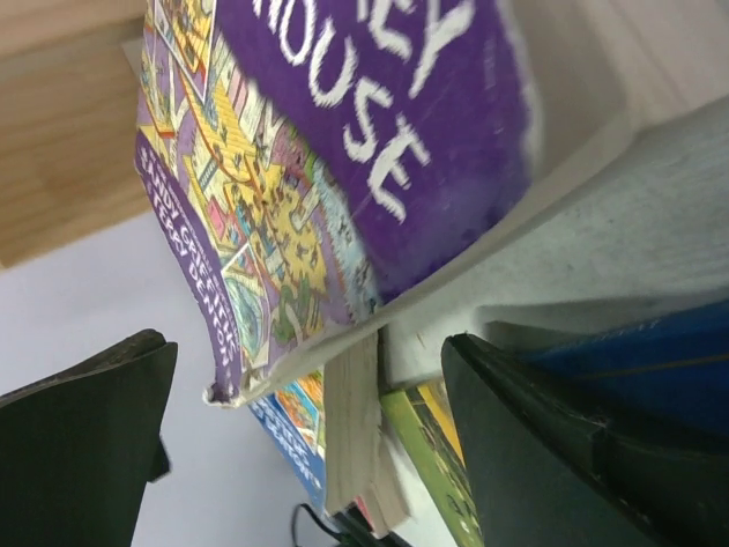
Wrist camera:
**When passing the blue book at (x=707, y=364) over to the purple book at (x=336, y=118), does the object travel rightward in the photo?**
no

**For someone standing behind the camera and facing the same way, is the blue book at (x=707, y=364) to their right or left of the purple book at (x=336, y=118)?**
right

